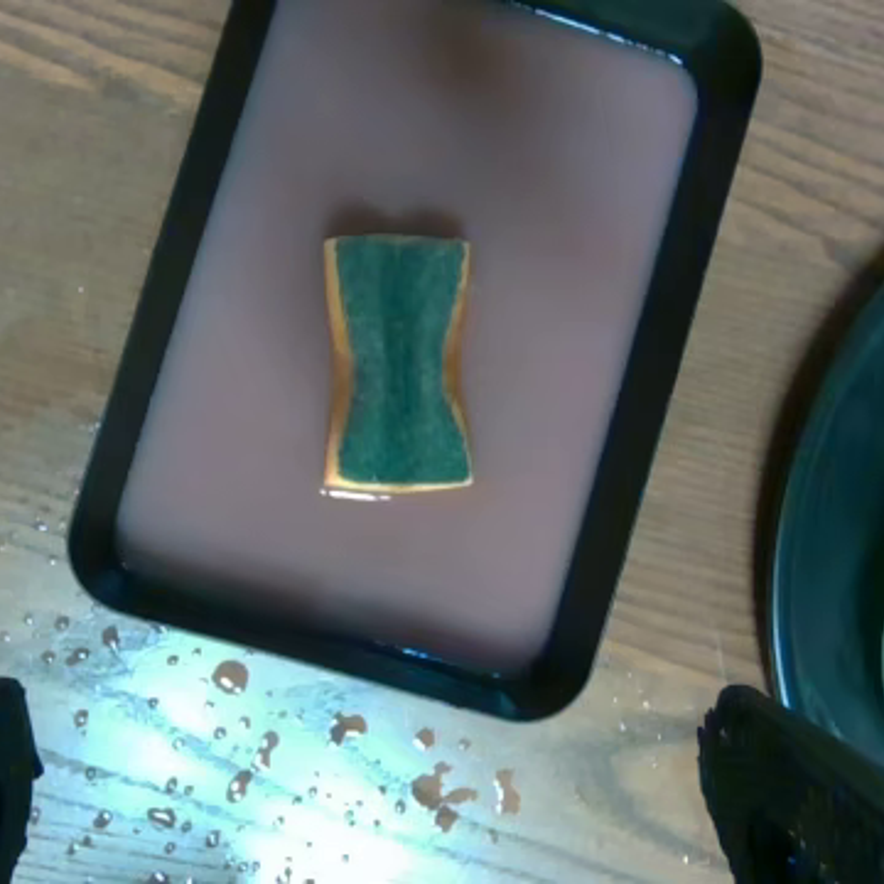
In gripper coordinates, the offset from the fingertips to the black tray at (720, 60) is 14 cm to the right, 7 cm up and 28 cm forward.
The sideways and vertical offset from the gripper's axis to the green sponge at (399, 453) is 1 cm to the right and 6 cm down.
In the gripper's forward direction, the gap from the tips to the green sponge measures 19 cm.
